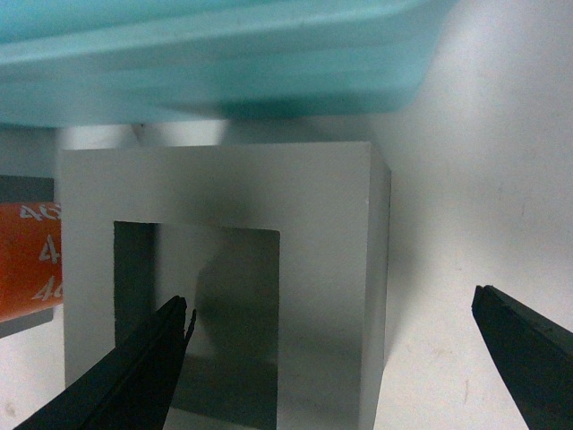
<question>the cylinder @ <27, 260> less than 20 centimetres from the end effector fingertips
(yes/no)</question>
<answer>yes</answer>
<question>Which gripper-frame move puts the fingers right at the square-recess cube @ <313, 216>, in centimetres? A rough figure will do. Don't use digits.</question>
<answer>left by zero centimetres; up by three centimetres; back by zero centimetres</answer>
